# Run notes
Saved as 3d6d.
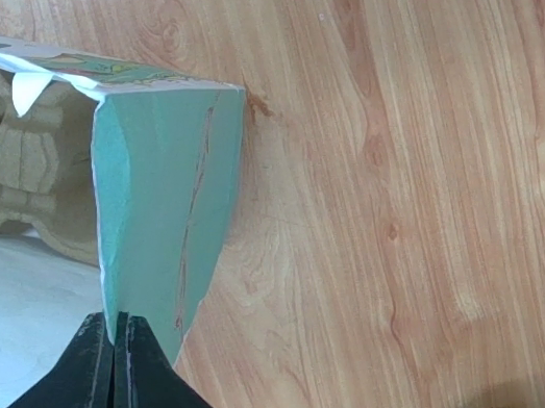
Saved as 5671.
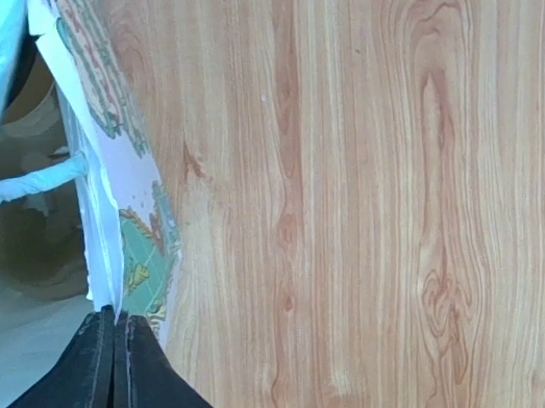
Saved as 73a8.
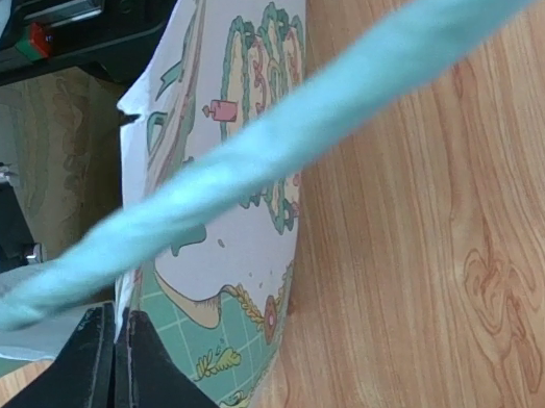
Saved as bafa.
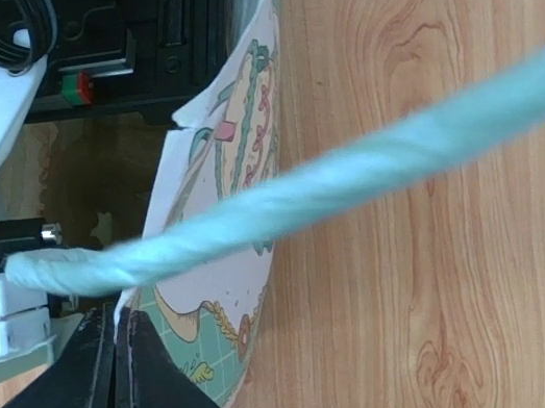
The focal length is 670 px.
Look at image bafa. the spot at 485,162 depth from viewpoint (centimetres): 39.1
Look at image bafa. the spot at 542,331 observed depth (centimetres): 39.3
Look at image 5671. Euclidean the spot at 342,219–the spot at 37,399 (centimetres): 37.6
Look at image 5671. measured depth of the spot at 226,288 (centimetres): 43.8
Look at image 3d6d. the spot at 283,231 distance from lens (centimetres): 42.2
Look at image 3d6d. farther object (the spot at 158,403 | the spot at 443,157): spot at 443,157
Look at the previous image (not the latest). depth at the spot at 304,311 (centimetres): 38.0
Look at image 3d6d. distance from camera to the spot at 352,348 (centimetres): 43.8
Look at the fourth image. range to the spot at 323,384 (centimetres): 38.2
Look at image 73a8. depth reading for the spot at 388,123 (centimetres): 37.8
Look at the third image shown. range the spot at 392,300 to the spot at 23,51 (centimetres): 27.2
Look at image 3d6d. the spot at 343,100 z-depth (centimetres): 41.6
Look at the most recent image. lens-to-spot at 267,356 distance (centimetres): 37.9
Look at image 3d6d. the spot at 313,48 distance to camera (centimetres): 40.9
